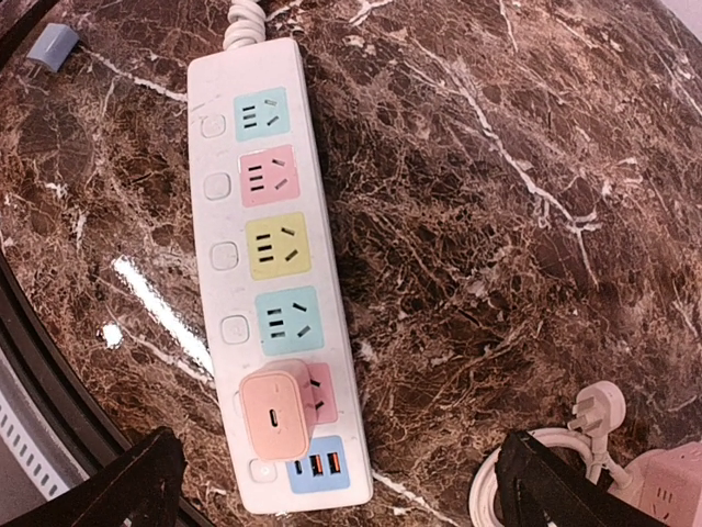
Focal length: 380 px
Which vertical direction in the frame gets the white power strip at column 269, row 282 over to the plug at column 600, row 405? Answer: Down.
Moving the plug horizontally to reach the white power strip: right or left? Answer: Left.
Would the gripper's fingertips pass the plug on a forward move of 0.03 meters? Answer: No.
